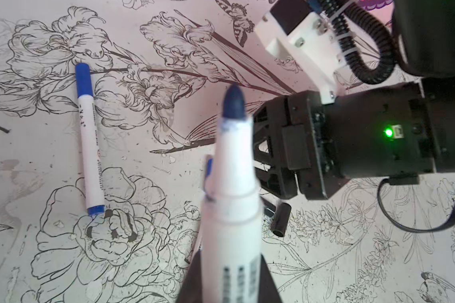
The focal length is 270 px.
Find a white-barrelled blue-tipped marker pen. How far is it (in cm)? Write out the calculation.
Location: (233, 212)
Endpoints: (201, 221), (261, 223)
Span in pixels = √((261 − 201)² + (223 − 221)²) = 60 px
Actual span ≈ 1.3 cm
Distance from the camera = focal length × actual span ÷ span in pixels = 270 × 1.3 ÷ 60 = 5.8 cm
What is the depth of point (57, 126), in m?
0.24
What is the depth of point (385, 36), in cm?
16.9
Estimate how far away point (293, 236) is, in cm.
31.5
